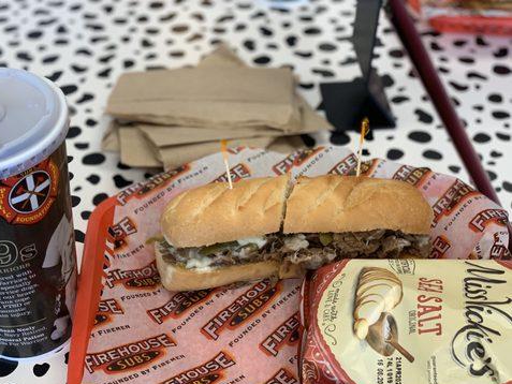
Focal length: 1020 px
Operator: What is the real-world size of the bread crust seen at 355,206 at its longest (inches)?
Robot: 3.7 in
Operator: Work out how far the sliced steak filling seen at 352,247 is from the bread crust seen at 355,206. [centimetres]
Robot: 2.9 cm
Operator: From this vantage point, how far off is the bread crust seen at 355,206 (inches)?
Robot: 26.0 in
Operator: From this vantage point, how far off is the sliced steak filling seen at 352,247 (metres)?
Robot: 0.672 m
